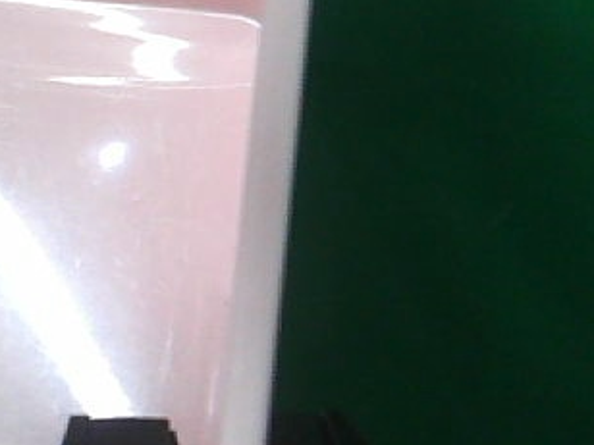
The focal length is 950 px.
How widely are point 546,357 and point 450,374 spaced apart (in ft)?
0.07

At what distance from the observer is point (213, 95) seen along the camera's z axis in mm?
203

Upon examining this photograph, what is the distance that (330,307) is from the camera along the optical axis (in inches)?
8.12

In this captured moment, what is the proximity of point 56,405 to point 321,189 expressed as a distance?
7.2 cm

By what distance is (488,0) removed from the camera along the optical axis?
8.40 inches

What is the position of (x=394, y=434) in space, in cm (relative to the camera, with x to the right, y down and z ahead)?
(2.0, 4.4, 20.2)

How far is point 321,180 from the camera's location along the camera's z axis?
209 millimetres

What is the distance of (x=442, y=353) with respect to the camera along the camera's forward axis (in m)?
0.20

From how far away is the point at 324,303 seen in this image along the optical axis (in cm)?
20.6

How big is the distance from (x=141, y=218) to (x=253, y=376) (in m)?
0.10

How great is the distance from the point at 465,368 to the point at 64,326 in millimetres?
84

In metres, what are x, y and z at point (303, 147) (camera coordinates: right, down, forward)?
(0.001, -0.017, 0.210)

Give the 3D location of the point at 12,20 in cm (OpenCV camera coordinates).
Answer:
(-6.1, -4.4, 20.1)

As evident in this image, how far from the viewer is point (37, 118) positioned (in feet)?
0.65

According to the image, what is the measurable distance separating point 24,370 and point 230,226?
2.06 inches

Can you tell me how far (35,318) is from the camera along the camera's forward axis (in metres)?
0.20

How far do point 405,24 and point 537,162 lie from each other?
0.04 metres

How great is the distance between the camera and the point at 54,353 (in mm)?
194
